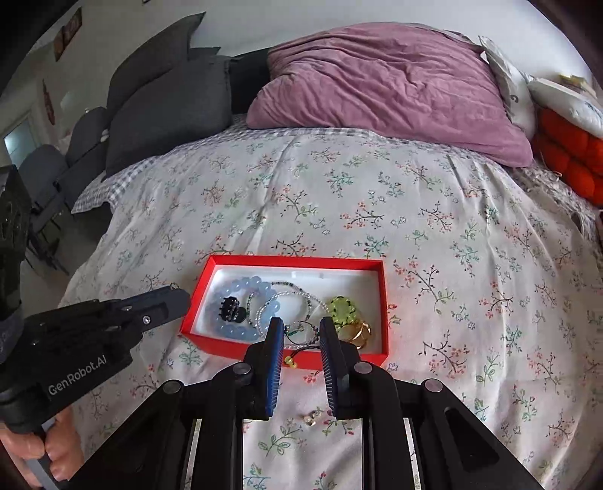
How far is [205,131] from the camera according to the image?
637 mm

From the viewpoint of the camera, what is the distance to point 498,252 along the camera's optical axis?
0.242 m

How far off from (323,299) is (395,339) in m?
0.083

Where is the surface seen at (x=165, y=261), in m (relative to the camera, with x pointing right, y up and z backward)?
(-0.207, 0.005, -0.309)

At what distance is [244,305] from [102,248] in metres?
0.488

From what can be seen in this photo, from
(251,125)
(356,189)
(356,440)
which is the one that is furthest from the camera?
(251,125)

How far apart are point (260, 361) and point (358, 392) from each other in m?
0.039

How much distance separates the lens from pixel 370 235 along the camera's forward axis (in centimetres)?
29.2

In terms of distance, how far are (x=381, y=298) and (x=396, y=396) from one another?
0.139 metres

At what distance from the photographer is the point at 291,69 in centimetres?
46.7

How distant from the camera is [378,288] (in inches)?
8.03

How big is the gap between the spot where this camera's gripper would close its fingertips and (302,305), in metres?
0.081

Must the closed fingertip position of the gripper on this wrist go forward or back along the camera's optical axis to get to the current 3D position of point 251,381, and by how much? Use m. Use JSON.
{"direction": "back", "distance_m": 0.055}

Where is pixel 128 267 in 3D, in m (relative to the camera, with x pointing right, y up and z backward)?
(-0.317, -0.003, -0.336)

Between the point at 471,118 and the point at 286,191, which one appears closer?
the point at 286,191

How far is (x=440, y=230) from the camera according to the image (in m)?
0.282

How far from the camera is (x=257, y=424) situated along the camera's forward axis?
0.170m

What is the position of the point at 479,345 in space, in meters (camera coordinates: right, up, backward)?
(0.185, -0.083, -0.181)

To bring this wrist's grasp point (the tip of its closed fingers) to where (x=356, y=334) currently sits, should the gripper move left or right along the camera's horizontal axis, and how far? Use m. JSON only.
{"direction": "right", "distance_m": 0.040}

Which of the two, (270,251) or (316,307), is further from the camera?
(270,251)

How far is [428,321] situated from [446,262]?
0.084m

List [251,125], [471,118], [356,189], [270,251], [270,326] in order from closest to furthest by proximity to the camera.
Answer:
[270,326], [270,251], [356,189], [471,118], [251,125]

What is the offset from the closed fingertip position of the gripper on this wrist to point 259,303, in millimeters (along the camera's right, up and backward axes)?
(-41, 1, -83)

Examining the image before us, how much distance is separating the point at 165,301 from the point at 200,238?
217 mm

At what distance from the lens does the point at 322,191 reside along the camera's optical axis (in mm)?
337

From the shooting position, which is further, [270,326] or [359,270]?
[359,270]

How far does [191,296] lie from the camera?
26.1 centimetres
